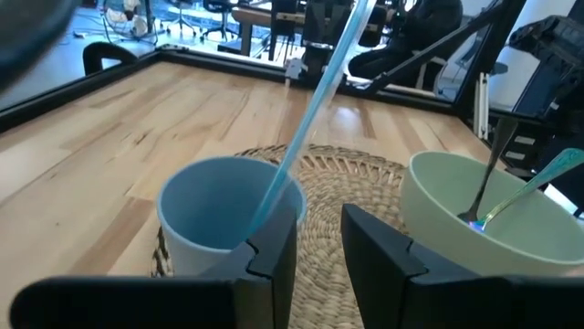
Give me the side offset to the light blue utensil at column 568, row 159, measured from the fingertips. Report lengths in cm. Answer: 27.4 cm right
Which way to the light blue straw from the tool tip, left or right? Answer: Left
